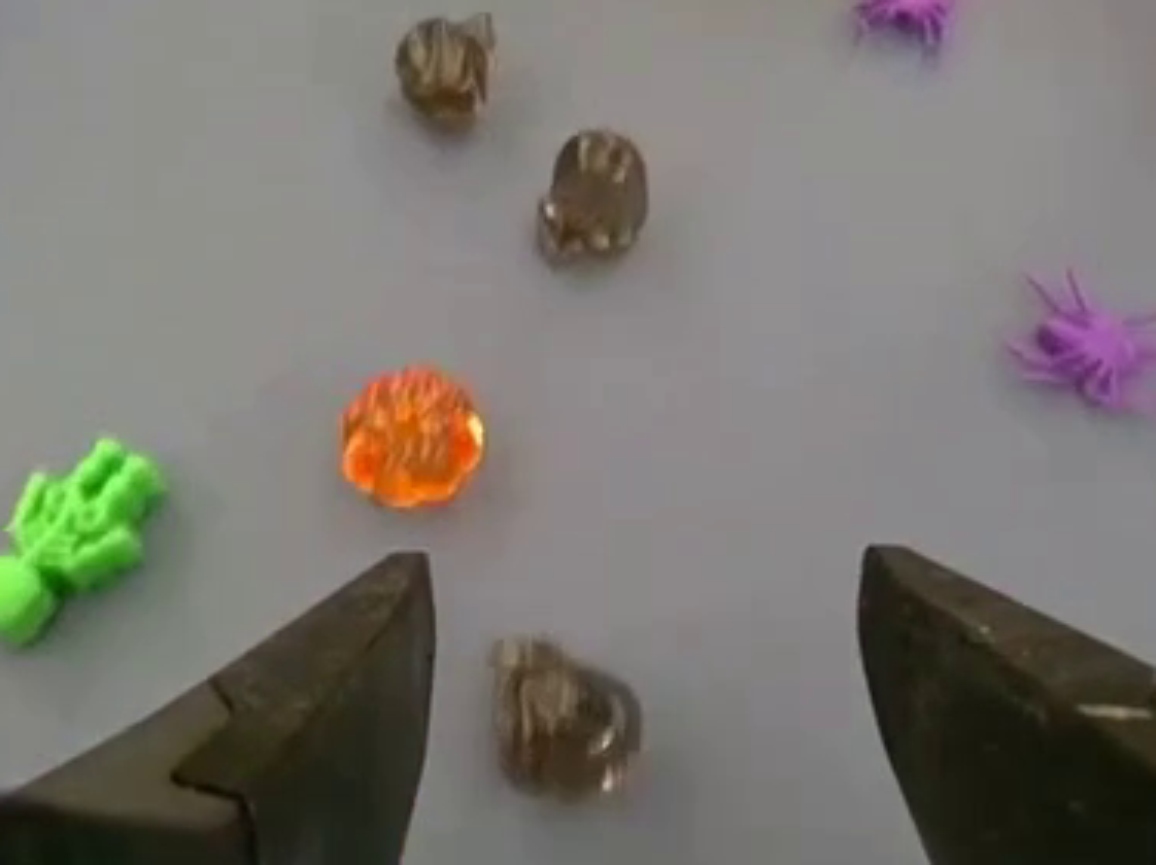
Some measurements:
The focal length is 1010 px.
If paint floods the photo upward from the bottom, does the green skeleton at <60, 542> stay clear of it longer than the dark skull at <567, 721>?
=> Yes
When the wrist drifts left in the image from above the green skeleton at <60, 542>, is it going away from or toward the Halloween decoration at <412, 437>?
=> Away from
If you cut out the dark skull at <567, 721> and the green skeleton at <60, 542> and pasted them in a row reversing their left-to-right order, which would be leftmost, the green skeleton at <60, 542> or the dark skull at <567, 721>?
=> The dark skull
